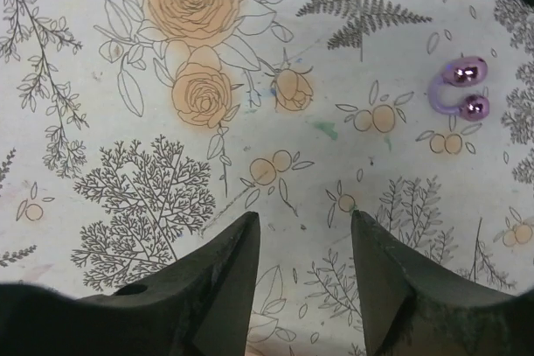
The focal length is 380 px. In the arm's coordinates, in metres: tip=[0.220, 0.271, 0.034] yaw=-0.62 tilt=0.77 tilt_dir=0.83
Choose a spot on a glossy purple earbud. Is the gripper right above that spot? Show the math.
Glossy purple earbud: at (464, 73)
Where the gripper would land: (299, 206)
Error right in the image ≈ 0.076 m
Error up in the image ≈ 0.060 m
Image right, in the arm's axes = (cos(yaw), sin(yaw)) = (cos(-0.62), sin(-0.62)) = (0.814, -0.581)
Image up, in the arm's axes = (-sin(yaw), cos(yaw)) = (0.581, 0.814)
Move = error right × image right + error up × image up = 0.076 × (0.814, -0.581) + 0.060 × (0.581, 0.814) = (0.097, 0.005) m
New position = tip + move = (0.220, 0.271) + (0.097, 0.005) = (0.317, 0.276) m
Distance to move = √(0.097² + 0.005²) = 0.097 m
Lined up (within 0.02 m)? 0.097 ≥ 0.02, so no
